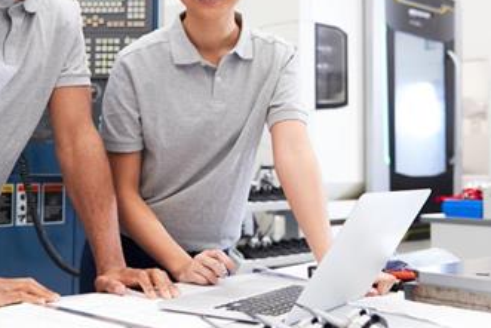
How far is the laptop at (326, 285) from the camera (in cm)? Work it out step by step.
Endpoints: (198, 314), (429, 190)
Real size ≈ 37.2 cm
Size in pixels = sqrt((429 - 198)^2 + (314 - 190)^2) = 262 px
Focal length ≈ 750 px
Depth = focal length * real size / size in pixels = 750 * 37.2 / 262 = 106.5 cm
